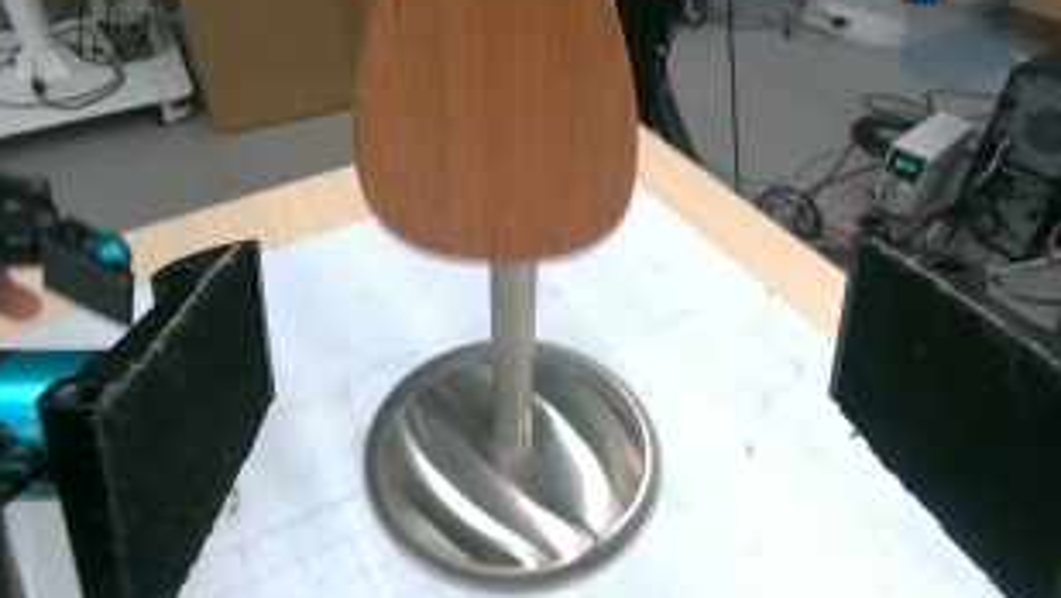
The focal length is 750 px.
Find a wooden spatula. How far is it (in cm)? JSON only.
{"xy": [496, 101], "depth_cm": 18.7}
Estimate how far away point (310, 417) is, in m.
0.397
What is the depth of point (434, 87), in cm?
18.7
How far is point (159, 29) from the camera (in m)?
2.048
